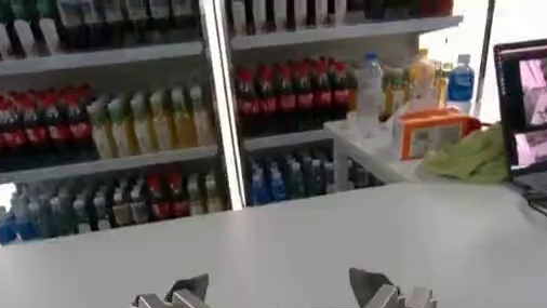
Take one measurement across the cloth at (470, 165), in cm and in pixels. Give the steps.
Physical span ≈ 8.8 cm
Opposite edges: (460, 141), (478, 183)
Span in the image = √((478 - 460)² + (183 - 141)²) = 46 px
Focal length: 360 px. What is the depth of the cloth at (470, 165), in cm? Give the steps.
Distance from the camera = focal length · physical span / span in the image = 360 · 8.8 / 46 = 68.9 cm
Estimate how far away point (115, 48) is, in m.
1.22
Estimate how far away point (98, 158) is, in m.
1.30
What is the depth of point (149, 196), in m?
1.39
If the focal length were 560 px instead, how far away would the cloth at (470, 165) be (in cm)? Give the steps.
Distance from the camera = focal length · physical span / span in the image = 560 · 8.8 / 46 = 107.1 cm
